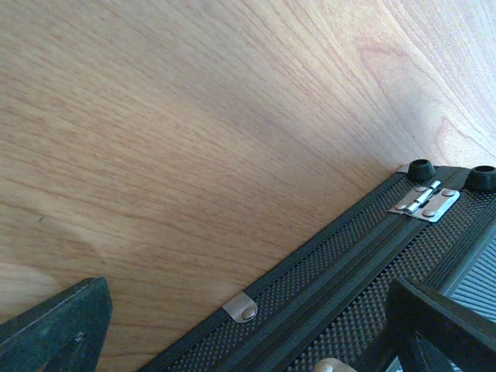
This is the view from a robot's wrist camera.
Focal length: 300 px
The silver latch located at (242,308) doesn't move. Which way, right or left, does the silver hinge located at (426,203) need to travel in the image to reach it? Format: JSON
Answer:
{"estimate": "left"}
Compared to the silver hinge, which way vertically is the silver latch in the image, down or up? Format: JSON
Answer:
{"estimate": "down"}
